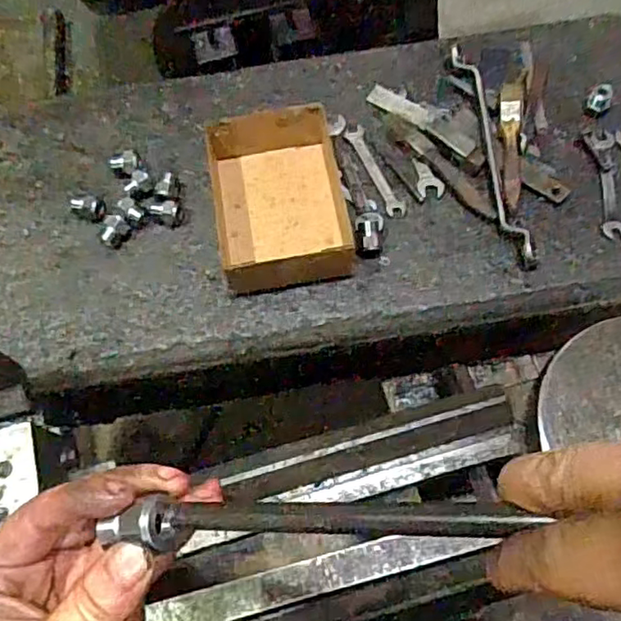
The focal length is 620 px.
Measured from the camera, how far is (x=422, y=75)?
0.649 m

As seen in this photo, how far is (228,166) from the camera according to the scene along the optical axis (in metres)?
0.614

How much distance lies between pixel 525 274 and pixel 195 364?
305 millimetres

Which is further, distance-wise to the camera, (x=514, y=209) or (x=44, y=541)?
(x=514, y=209)

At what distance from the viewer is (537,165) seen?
60.3cm

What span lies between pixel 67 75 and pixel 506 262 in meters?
0.647

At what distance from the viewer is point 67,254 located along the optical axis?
597 millimetres

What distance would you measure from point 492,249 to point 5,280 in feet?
1.505

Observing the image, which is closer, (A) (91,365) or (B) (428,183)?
(A) (91,365)

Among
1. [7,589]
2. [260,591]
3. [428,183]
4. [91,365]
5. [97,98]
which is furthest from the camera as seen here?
[97,98]

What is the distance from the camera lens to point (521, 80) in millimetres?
640

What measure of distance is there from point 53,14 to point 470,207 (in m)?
0.687

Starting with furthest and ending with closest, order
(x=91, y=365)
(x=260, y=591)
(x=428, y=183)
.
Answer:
(x=428, y=183)
(x=91, y=365)
(x=260, y=591)

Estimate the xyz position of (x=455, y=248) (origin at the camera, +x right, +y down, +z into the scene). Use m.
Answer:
(0.135, -0.058, 0.577)

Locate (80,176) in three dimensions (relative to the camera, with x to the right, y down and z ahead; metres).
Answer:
(-0.232, -0.135, 0.625)

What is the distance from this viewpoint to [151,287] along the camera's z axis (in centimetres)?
57.2

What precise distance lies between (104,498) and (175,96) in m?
0.548

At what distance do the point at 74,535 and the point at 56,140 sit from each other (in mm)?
516

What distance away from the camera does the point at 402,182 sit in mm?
603

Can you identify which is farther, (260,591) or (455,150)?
(455,150)

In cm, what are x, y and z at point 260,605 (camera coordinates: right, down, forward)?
(-3.4, 20.3, 42.6)

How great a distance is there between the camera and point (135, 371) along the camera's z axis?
0.540 metres

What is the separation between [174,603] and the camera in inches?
16.77
